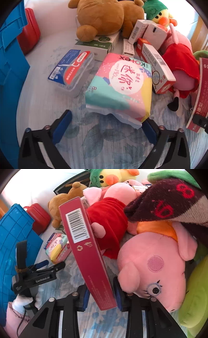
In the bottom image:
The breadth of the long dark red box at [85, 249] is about 25 mm.
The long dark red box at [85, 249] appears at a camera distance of 71 mm.
